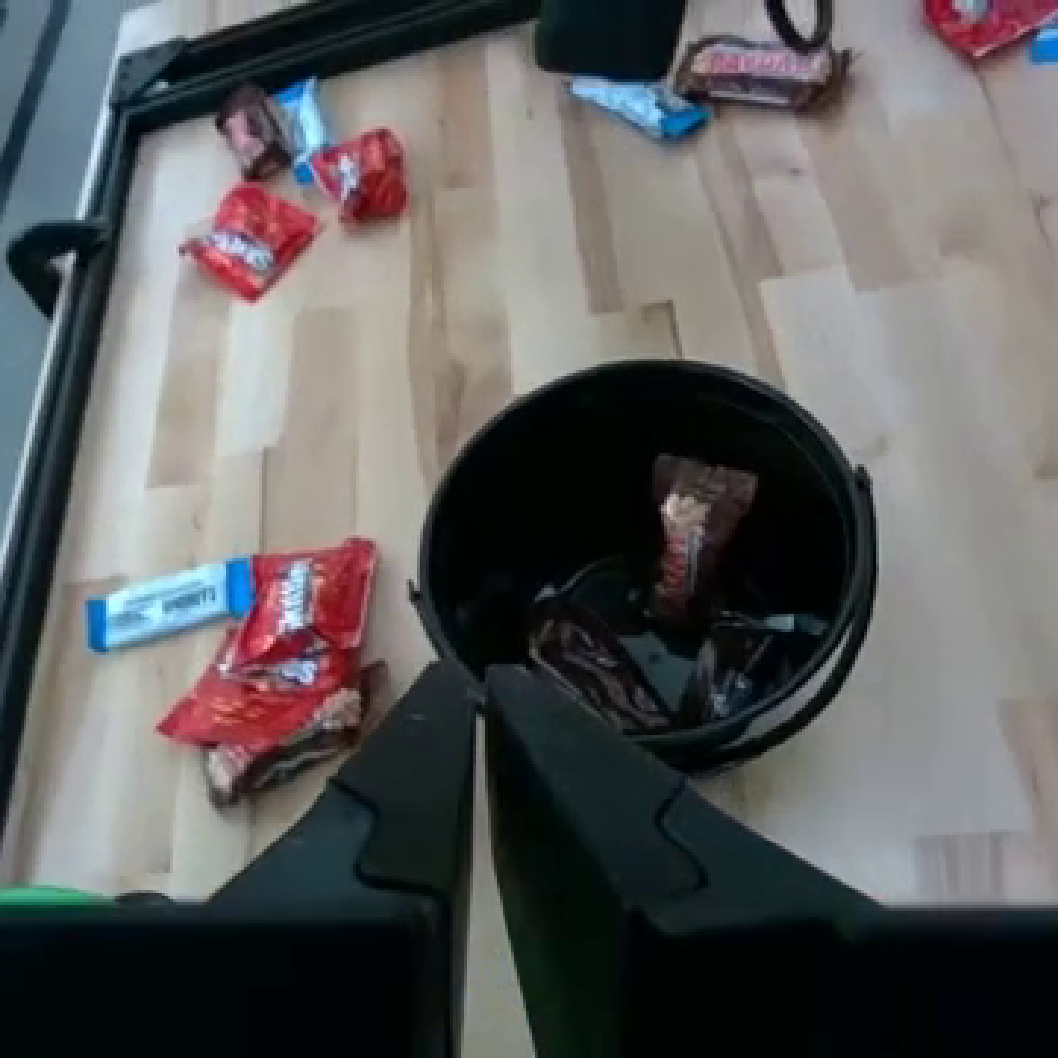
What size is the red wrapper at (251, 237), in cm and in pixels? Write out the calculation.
Actual size ≈ 7.0 cm
Opposite edges: (217, 277), (285, 199)
Size in pixels = √((285 − 217)² + (277 − 199)²) = 103 px
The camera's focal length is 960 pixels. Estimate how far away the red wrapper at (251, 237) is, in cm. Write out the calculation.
Depth = focal length × actual size / size in pixels = 960 × 7.0 / 103 = 65.2 cm
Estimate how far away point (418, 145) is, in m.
0.631
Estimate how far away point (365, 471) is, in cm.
51.4
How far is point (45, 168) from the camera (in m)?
2.358
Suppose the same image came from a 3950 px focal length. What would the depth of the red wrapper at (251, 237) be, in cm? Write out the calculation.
Depth = focal length × actual size / size in pixels = 3950 × 7.0 / 103 = 268.4 cm
